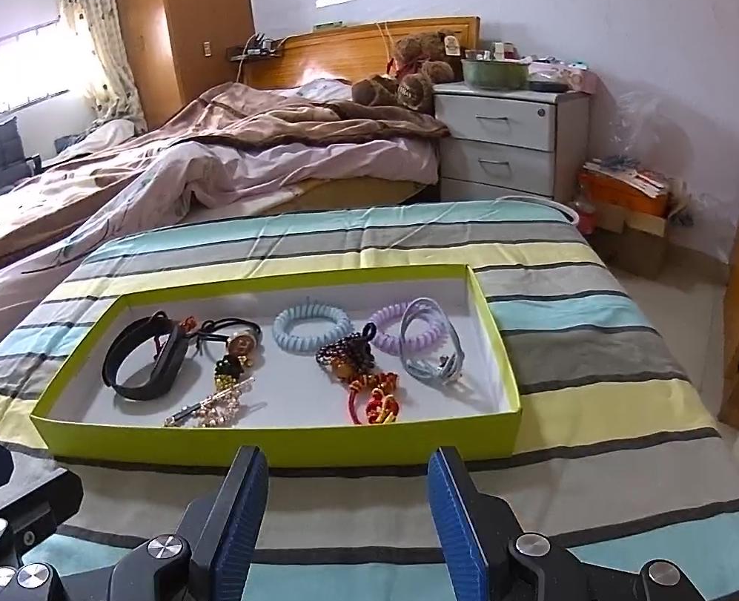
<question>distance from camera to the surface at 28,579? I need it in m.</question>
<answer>about 0.054 m</answer>
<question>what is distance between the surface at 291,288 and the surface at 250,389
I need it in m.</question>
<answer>about 0.094 m</answer>
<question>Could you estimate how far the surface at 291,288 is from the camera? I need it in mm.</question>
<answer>about 341 mm</answer>
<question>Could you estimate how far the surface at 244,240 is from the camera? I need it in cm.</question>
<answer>about 49.4 cm</answer>
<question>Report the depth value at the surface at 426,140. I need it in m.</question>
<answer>about 1.371 m</answer>
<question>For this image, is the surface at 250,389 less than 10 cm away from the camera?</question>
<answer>no</answer>
